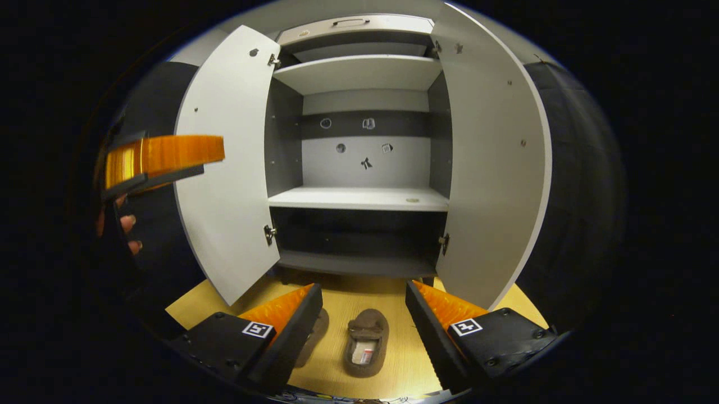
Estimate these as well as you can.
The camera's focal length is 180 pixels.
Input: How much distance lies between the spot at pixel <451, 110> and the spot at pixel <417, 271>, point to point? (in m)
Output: 0.470
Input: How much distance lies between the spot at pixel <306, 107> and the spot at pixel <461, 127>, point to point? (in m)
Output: 0.605
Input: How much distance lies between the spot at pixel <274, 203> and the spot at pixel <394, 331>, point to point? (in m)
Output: 0.494
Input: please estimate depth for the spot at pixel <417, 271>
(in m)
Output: 0.431
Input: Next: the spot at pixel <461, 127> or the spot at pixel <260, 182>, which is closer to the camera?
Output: spot at pixel <461, 127>
